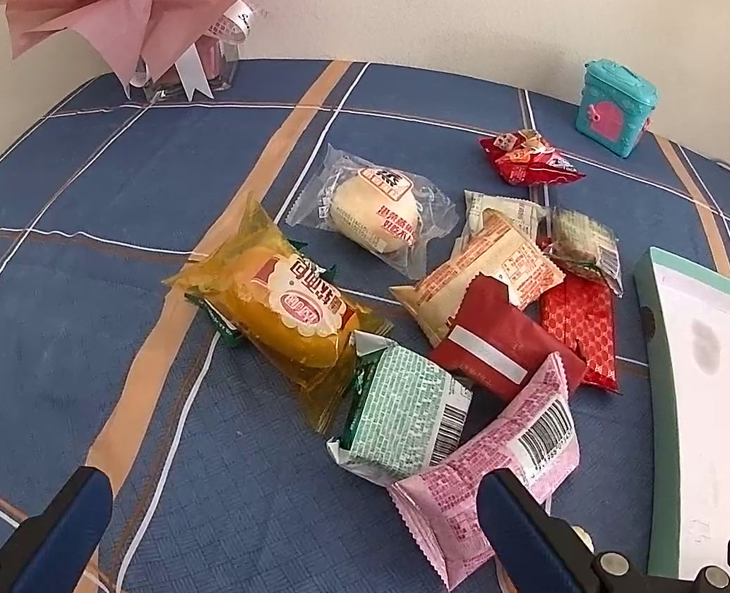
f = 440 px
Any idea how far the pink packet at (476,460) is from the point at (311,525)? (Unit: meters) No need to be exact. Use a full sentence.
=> The distance of the pink packet at (476,460) from the point at (311,525) is about 0.08 m.
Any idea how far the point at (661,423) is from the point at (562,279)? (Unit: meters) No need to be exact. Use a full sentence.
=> The distance of the point at (661,423) from the point at (562,279) is about 0.11 m.
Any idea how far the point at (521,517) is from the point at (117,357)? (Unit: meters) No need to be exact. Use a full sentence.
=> The distance of the point at (521,517) from the point at (117,357) is about 0.24 m.
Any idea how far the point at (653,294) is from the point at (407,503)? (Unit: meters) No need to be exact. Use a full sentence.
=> The distance of the point at (653,294) from the point at (407,503) is about 0.22 m.
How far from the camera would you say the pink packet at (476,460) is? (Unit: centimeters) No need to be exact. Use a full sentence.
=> The distance between the lens and the pink packet at (476,460) is 16 cm.
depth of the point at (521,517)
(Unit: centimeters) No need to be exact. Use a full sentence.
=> Measured from the camera, the point at (521,517) is 8 cm away.
